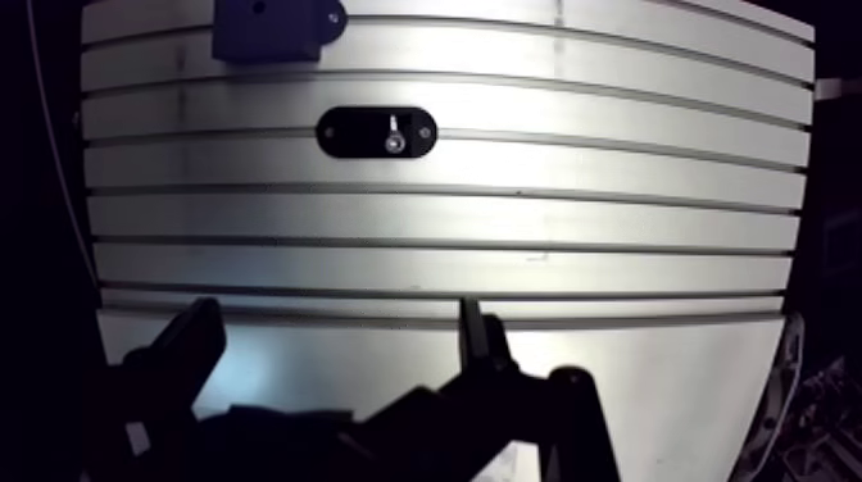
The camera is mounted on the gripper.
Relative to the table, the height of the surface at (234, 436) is 13.9 inches.
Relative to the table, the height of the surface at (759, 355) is 0.6 inches.
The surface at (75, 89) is 0.0 inches above the table.
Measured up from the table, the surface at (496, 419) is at 13.0 inches.
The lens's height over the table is 17.1 inches.
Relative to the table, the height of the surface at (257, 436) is 13.8 inches.
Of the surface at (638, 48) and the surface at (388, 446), the surface at (638, 48) is lower.
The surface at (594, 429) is 13.8 inches above the table.
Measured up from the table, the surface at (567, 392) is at 13.3 inches.
